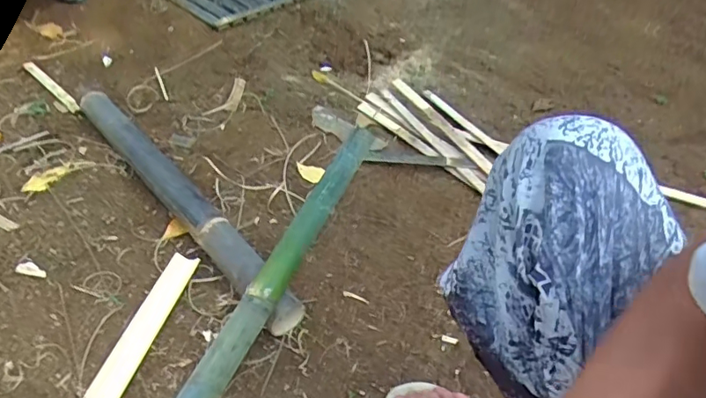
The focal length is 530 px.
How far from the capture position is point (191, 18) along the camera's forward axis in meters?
1.558

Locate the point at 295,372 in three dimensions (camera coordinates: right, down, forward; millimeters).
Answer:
(-85, 255, 789)

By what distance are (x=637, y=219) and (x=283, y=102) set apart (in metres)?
0.958

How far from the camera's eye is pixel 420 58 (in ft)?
4.809

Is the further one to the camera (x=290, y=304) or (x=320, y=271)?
(x=320, y=271)

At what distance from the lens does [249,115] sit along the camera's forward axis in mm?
1231

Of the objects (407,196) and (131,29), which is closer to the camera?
(407,196)

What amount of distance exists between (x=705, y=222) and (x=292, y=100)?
0.902 m

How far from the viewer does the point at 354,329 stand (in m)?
0.838

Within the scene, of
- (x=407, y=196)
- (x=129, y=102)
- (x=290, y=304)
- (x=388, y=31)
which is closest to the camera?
(x=290, y=304)

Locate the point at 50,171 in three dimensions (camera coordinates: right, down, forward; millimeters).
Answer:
(-593, -54, 1047)

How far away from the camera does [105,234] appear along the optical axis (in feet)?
3.108

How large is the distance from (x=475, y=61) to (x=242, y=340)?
104.5cm

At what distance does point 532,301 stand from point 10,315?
748 mm

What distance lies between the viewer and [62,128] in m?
1.163

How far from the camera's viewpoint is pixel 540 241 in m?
0.457

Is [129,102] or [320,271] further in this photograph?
[129,102]

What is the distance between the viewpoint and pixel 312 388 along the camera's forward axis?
2.540 ft

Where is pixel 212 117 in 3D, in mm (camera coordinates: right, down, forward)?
(-316, -183, 1203)

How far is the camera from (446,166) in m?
1.108

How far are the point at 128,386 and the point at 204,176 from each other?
41.9cm

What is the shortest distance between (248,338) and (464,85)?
89.5 centimetres

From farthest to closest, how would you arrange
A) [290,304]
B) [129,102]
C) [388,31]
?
[388,31] > [129,102] > [290,304]
